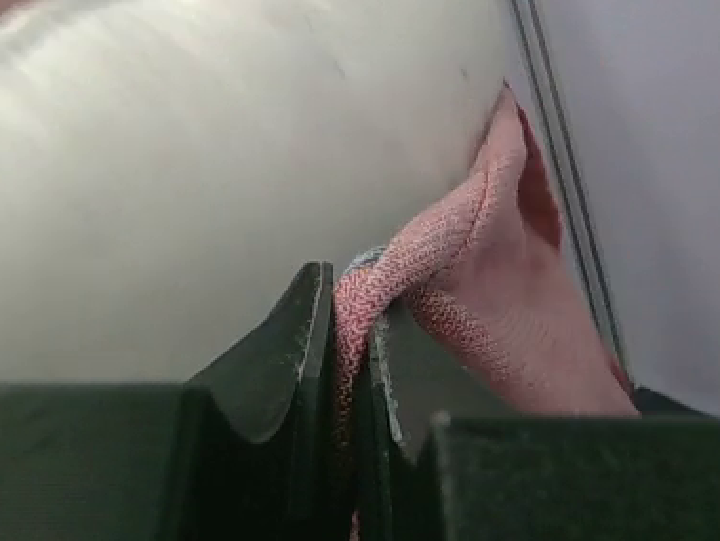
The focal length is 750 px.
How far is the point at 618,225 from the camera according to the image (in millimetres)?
963

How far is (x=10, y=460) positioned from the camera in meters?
0.034

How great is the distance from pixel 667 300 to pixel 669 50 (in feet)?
1.063

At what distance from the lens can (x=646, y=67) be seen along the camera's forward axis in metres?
0.804

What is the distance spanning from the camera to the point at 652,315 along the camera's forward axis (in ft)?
3.216

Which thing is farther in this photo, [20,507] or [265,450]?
[265,450]

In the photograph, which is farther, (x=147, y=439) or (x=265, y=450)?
(x=265, y=450)

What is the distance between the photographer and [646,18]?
77.3 cm

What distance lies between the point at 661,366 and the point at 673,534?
3.483 feet

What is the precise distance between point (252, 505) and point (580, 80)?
93.4 centimetres

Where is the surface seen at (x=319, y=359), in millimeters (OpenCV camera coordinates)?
(-5, 12, 101)

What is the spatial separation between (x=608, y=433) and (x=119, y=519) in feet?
0.074

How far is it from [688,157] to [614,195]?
0.145 m

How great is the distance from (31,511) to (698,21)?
0.812 meters

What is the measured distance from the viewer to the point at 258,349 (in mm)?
100

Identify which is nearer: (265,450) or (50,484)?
(50,484)

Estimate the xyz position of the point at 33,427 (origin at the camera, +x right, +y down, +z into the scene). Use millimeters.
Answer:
(-15, 7, 34)

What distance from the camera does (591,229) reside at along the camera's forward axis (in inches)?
39.83

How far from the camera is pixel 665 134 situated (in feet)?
2.696

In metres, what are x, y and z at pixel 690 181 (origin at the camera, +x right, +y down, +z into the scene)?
(0.367, -0.099, 0.822)

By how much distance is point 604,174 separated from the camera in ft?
3.091
